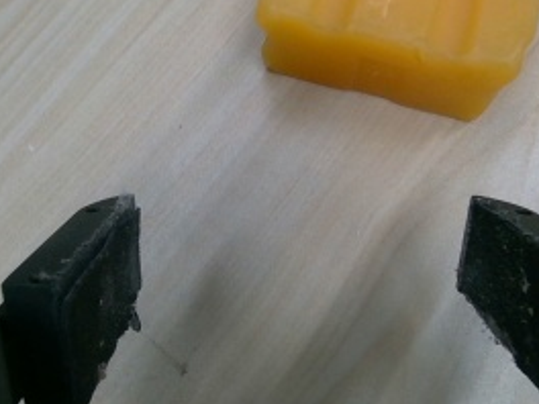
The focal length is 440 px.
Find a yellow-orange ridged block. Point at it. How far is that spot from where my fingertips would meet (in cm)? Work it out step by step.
Where the fingertips would meet: at (301, 219), depth ≈ 11.2 cm
Yellow-orange ridged block: at (401, 25), depth ≈ 11.1 cm
Forward = object depth - fingertip depth = 11.1 - 11.2 = -0.1 cm
Right of the fingertips ≈ 2.5 cm
Down from the fingertips ≈ -4.9 cm
Total distance = √(forward² + right² + down²) = √((-0.1)² + 2.5² + (-4.9)²) = 5.5 cm
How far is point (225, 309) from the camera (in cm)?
12.5
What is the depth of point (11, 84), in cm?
15.0
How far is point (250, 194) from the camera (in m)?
0.133
